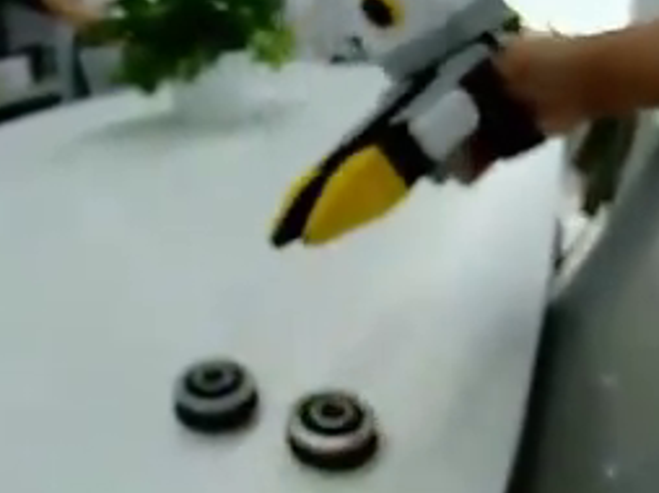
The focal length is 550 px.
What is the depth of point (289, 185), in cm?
61.4
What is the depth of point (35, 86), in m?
2.39
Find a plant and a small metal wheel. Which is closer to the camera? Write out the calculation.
Plant: pixel (185, 19), depth ≈ 81.5 cm
Small metal wheel: pixel (214, 390), depth ≈ 26.5 cm
Comparison: 26.5 < 81.5
Closer: small metal wheel
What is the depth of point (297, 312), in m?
0.37
